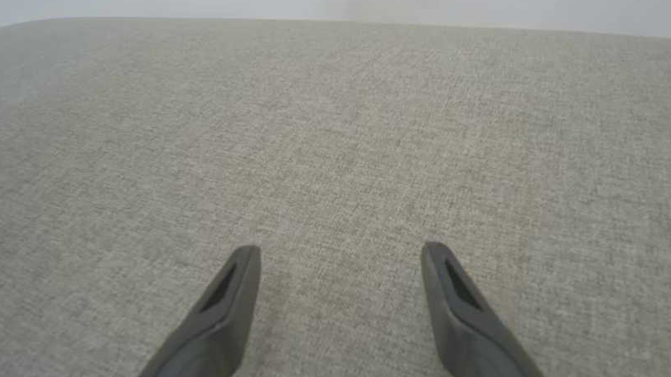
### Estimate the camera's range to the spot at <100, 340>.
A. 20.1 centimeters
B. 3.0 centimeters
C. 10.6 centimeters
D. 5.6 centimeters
C

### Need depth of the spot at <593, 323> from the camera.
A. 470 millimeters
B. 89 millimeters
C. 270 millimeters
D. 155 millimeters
B

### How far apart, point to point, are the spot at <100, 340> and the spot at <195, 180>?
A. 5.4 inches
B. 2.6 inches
B

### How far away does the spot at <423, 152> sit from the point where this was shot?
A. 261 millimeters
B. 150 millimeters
B

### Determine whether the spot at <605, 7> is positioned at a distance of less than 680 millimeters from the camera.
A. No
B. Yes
B

